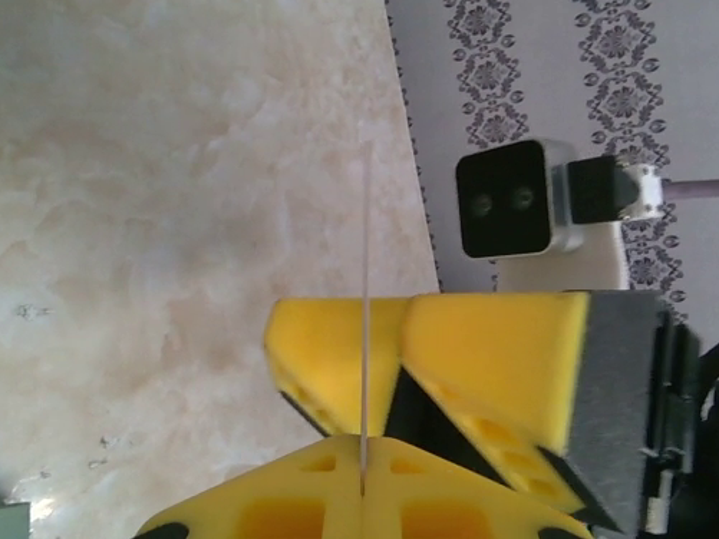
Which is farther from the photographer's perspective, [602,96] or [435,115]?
[435,115]

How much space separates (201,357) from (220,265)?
0.06 m

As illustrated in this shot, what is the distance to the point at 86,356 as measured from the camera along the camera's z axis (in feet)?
0.86

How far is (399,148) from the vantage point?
0.57 metres

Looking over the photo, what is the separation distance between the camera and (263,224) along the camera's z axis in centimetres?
38.1

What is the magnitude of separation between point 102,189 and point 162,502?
6.39 inches

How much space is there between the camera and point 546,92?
1.961 ft

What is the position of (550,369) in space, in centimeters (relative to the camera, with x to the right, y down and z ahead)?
(3.9, 2.0, 11.5)

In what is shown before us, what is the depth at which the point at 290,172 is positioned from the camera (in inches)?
16.22

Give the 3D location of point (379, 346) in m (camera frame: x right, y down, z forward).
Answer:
(0.005, 0.018, 0.133)

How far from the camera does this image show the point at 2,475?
22.7 centimetres

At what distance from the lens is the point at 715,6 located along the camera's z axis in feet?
1.67

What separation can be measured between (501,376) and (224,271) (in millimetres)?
256

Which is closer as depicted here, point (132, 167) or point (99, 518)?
point (99, 518)

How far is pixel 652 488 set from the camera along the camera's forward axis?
154 millimetres

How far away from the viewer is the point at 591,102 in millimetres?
579

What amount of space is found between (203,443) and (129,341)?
77mm

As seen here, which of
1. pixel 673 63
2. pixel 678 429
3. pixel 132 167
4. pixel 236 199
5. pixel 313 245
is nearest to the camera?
pixel 678 429

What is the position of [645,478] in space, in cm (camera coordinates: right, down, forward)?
(7.8, 5.7, 15.3)

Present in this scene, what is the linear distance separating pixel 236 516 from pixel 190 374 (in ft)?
0.85

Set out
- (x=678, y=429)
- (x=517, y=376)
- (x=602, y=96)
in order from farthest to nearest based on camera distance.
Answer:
(x=602, y=96) → (x=678, y=429) → (x=517, y=376)

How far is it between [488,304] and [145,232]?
0.742 ft

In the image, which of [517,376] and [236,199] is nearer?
[517,376]
